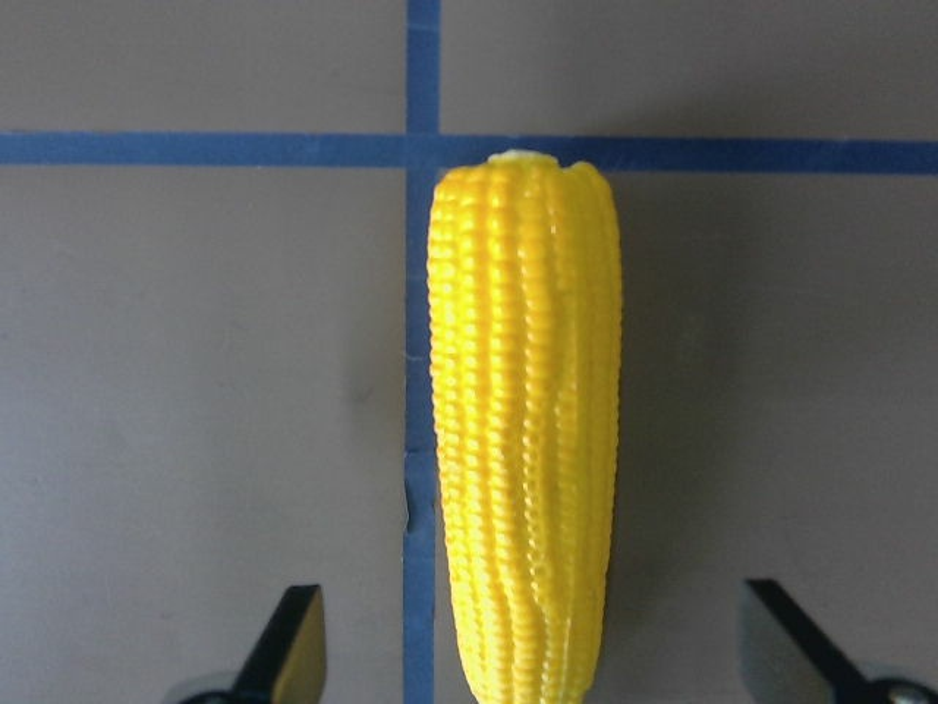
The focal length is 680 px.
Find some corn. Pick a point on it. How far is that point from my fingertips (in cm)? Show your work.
Where the fingertips would meet: at (525, 598), depth ≈ 16.0 cm
Corn: at (522, 263), depth ≈ 16.1 cm
Forward = object depth - fingertip depth = 16.1 - 16.0 = 0.1 cm
Right of the fingertips ≈ -0.1 cm
Down from the fingertips ≈ -7.9 cm
Distance = sqrt(forward^2 + right^2 + down^2) = sqrt(0.1^2 + (-0.1)^2 + (-7.9)^2) = 7.9 cm
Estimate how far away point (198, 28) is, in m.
0.198
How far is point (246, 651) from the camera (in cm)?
22.8
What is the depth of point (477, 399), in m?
0.170
